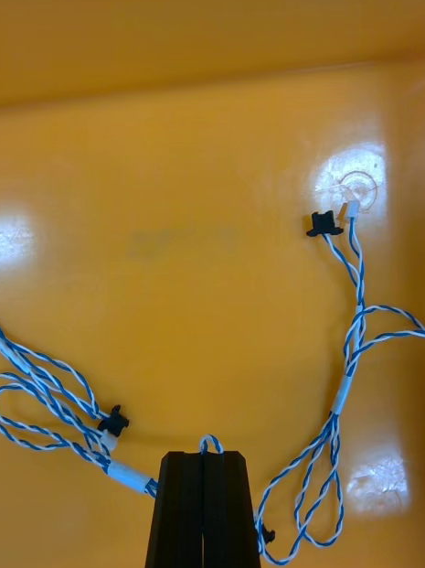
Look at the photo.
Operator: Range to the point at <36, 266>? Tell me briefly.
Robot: Its depth is about 16 centimetres.
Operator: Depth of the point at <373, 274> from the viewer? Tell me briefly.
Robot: Somewhere near 17 centimetres.
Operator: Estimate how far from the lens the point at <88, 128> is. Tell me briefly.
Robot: 15 centimetres.
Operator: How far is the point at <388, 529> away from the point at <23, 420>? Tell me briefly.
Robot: Roughly 19 centimetres.
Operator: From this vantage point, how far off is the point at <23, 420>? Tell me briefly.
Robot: The depth is 16 centimetres.
